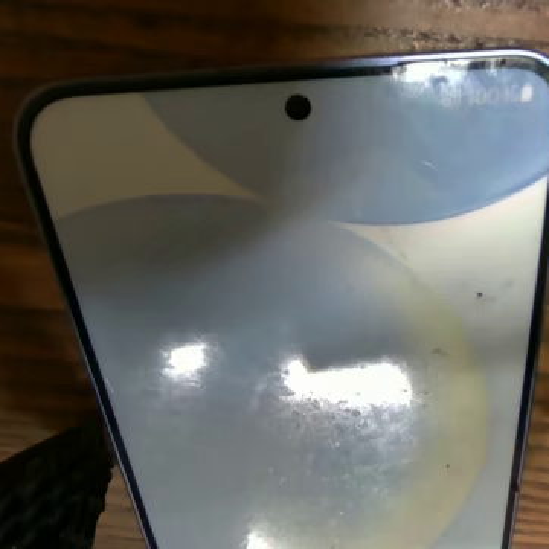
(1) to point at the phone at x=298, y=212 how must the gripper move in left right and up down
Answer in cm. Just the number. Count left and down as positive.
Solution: (0.6, -4.7)
